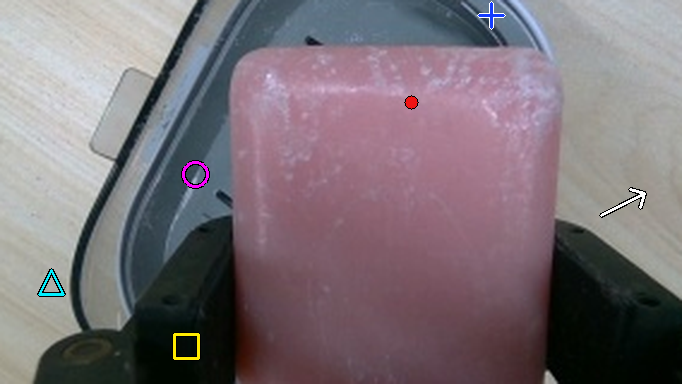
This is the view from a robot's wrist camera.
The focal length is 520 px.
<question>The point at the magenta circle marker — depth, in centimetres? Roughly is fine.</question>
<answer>roughly 15 centimeters</answer>
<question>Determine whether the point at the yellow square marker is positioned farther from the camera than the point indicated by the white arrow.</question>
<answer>no</answer>
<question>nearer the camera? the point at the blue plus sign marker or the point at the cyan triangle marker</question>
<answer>the point at the blue plus sign marker</answer>
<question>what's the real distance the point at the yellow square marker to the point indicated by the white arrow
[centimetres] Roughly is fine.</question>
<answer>roughly 16 centimeters</answer>
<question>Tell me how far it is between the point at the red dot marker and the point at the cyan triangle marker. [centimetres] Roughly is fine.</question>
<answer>roughly 17 centimeters</answer>
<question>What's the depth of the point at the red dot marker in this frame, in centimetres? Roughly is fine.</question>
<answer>roughly 8 centimeters</answer>
